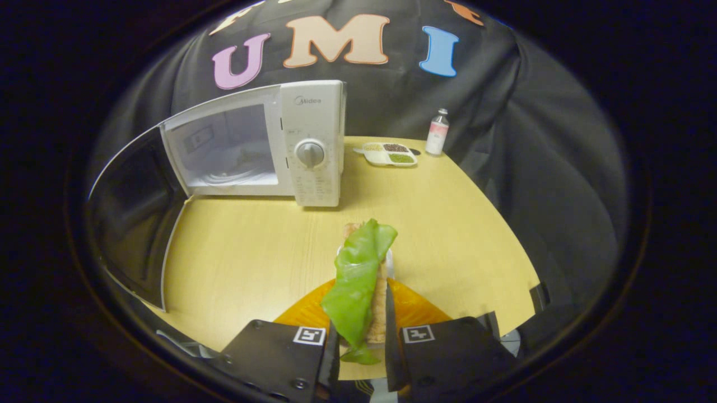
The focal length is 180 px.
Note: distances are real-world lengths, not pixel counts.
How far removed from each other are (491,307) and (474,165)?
35.12 inches

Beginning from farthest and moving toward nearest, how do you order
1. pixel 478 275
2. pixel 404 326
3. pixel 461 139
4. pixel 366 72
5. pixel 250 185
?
pixel 461 139
pixel 366 72
pixel 250 185
pixel 478 275
pixel 404 326

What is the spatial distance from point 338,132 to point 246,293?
0.300 m

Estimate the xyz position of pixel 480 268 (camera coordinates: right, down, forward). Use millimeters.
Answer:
(222, 131, 254)

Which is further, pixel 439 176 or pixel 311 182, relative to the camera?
pixel 439 176

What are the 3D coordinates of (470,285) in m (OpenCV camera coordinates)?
(0.186, 0.152, 0.230)

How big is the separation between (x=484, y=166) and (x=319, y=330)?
1083 mm

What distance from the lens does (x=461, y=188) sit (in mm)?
445

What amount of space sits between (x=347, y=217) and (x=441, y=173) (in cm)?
34.7

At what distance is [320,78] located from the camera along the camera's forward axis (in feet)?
1.561

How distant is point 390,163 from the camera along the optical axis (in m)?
0.491

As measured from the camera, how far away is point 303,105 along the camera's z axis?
19.6 cm

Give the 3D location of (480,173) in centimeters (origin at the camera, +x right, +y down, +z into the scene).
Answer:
(69.0, -20.8, 84.3)

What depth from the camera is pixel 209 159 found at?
11.31 inches

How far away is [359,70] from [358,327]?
727mm

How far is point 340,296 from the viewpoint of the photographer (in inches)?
3.49

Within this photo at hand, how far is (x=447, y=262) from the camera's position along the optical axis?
0.267 m

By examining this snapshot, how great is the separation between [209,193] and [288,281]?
0.326 meters

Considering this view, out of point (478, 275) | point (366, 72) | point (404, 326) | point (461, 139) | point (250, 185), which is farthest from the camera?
point (461, 139)

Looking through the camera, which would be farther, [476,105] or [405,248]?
[476,105]

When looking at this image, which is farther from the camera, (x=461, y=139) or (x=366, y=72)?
(x=461, y=139)

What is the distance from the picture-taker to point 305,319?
0.076 metres

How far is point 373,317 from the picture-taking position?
0.285 ft
